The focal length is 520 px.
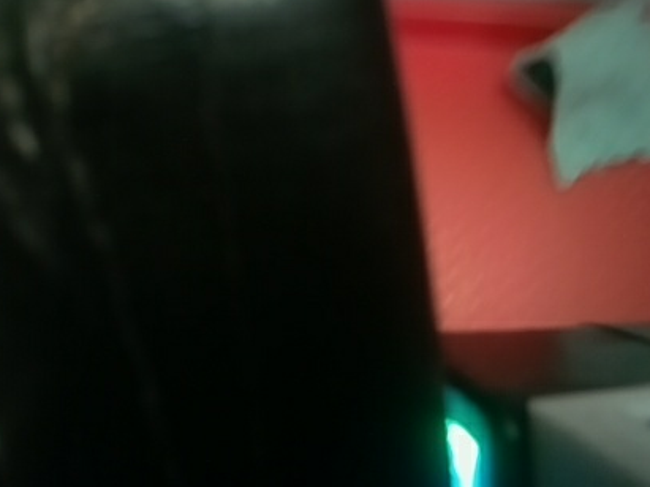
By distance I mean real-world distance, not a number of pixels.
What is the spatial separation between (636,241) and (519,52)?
0.344 ft

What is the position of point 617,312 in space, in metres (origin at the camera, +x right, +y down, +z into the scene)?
(0.127, 0.030, 0.238)

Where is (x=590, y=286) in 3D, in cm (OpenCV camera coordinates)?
(11.7, 1.9, 24.1)

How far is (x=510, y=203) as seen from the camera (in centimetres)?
25.1

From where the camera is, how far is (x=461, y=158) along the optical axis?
257 mm

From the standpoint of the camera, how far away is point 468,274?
0.805 feet

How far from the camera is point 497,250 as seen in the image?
247mm

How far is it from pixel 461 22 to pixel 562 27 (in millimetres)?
47

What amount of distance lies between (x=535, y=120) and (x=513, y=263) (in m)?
0.071

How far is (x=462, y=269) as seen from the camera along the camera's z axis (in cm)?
24.6

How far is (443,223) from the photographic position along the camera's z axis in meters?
0.251

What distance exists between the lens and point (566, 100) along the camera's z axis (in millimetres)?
240

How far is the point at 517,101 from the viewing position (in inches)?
10.27

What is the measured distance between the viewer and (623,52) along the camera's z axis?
9.28 inches

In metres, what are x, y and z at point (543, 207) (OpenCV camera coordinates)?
(0.100, -0.016, 0.250)
